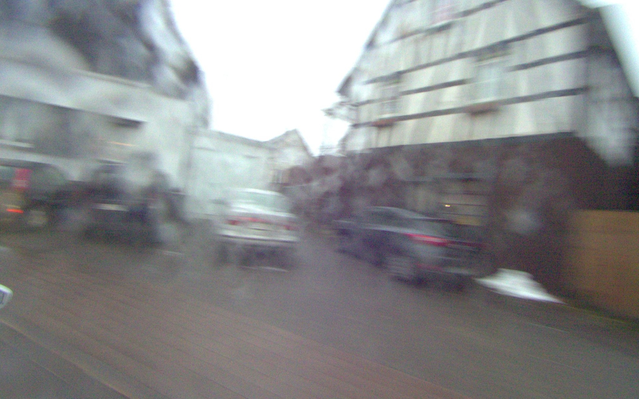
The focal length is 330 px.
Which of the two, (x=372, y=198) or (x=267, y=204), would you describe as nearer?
(x=267, y=204)

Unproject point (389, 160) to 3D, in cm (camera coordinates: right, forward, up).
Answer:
(219, 1053, 148)

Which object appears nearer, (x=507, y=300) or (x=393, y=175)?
(x=507, y=300)

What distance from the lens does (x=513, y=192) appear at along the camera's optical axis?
768 centimetres

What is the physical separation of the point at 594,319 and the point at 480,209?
341cm

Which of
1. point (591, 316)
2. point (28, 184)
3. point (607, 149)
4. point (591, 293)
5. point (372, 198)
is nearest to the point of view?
point (591, 316)

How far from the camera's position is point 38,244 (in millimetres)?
6299

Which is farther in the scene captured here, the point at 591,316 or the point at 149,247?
the point at 149,247

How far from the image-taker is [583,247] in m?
6.54

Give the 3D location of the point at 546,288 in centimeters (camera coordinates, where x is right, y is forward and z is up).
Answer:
(479, 697, -163)

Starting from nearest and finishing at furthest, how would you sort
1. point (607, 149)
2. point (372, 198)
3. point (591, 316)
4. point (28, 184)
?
point (591, 316) < point (28, 184) < point (607, 149) < point (372, 198)

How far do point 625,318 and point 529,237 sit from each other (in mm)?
2074

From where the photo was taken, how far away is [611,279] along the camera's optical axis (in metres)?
6.12

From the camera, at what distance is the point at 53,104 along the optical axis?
10.1 m

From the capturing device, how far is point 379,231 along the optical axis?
24.8 ft

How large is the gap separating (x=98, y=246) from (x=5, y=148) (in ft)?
21.7

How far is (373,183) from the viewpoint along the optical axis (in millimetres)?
11026

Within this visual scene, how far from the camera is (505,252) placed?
25.0ft

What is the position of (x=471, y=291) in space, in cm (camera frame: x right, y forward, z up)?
(304, 663, -161)

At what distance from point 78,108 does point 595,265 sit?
14.4 metres

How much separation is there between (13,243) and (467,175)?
33.1 feet

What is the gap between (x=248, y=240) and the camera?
21.1ft

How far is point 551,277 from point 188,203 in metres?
10.8
